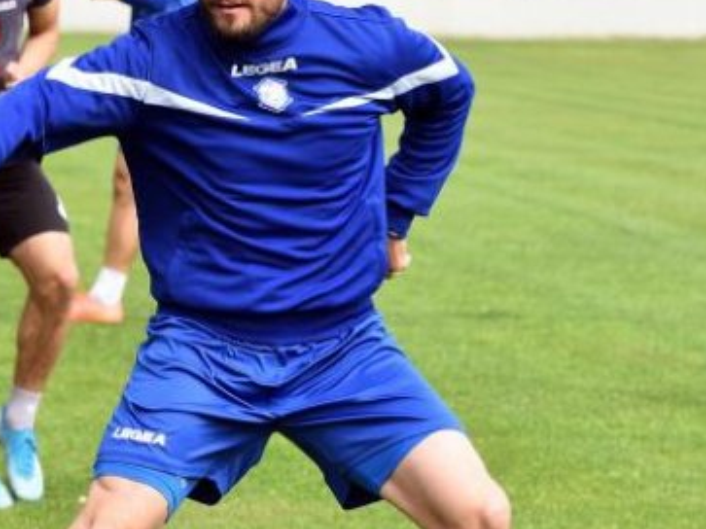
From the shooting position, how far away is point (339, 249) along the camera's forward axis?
21.0 ft

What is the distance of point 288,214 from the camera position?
6.35 metres

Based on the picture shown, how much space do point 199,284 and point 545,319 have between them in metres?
8.24

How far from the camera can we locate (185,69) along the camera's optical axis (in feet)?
20.5

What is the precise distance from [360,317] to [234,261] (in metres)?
0.34

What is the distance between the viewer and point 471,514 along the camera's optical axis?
6167 mm

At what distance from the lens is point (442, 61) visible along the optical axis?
6502 mm

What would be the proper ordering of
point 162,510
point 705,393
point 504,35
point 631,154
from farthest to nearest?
point 504,35 > point 631,154 > point 705,393 > point 162,510

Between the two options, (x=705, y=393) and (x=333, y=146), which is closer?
(x=333, y=146)

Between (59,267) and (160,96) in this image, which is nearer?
(160,96)

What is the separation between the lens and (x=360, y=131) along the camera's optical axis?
6384 mm

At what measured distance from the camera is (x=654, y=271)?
16308 millimetres

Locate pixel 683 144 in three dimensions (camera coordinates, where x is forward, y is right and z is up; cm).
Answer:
(2450, 279, 101)

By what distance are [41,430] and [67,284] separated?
4.75 ft

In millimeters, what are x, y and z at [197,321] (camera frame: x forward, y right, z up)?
(6412, -347, -128)

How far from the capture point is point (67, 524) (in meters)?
9.49

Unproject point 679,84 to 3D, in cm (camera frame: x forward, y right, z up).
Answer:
(3240, 365, 201)

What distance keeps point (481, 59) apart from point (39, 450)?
2680cm

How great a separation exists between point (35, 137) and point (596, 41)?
35.7 m

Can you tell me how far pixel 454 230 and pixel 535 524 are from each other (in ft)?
29.1

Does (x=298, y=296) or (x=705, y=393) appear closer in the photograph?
(x=298, y=296)

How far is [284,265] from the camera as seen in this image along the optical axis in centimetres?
636

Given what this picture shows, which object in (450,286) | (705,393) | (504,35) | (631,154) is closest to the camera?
(705,393)
